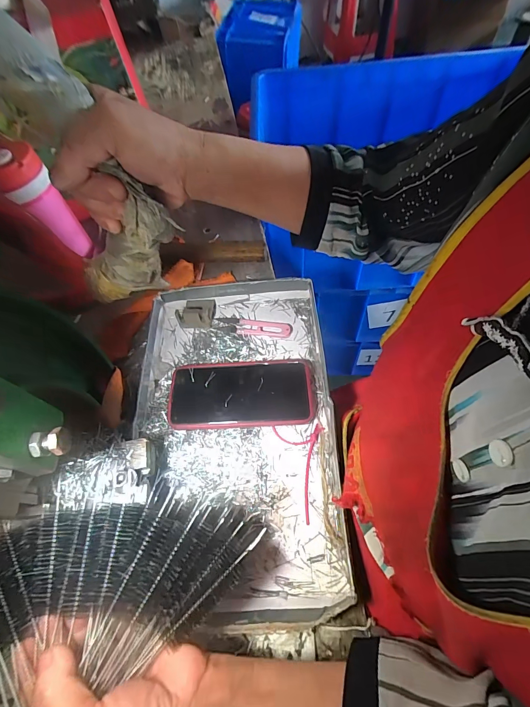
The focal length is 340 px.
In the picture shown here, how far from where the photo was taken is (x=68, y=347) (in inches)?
13.34

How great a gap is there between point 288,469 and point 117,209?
283 mm

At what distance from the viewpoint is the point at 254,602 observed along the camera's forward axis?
29.4cm

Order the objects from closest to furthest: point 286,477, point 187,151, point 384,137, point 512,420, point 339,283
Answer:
point 512,420 → point 187,151 → point 286,477 → point 339,283 → point 384,137

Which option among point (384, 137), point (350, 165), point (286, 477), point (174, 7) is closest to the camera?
point (350, 165)

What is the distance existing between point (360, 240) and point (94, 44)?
406 mm

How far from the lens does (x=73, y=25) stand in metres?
0.40

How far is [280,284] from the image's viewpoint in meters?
0.45

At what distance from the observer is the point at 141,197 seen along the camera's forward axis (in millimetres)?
234

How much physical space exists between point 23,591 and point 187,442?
0.17m

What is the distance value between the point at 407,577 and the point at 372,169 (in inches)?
12.99

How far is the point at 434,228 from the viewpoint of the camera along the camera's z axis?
0.876 ft

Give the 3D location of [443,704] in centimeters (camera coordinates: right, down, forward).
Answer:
(10.4, 20.5, 19.8)

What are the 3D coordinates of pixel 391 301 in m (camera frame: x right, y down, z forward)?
(0.292, -0.121, 0.780)

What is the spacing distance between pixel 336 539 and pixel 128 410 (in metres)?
0.26

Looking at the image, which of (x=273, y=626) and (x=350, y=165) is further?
(x=350, y=165)

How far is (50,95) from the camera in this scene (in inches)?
7.50

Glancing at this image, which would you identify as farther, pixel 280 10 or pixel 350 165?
pixel 280 10

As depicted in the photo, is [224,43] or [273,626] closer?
[273,626]

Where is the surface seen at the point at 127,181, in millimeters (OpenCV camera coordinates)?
(-94, -118, 231)

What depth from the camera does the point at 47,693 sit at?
181 mm

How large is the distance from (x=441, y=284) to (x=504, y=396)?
87mm

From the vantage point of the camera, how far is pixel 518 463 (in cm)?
15.5
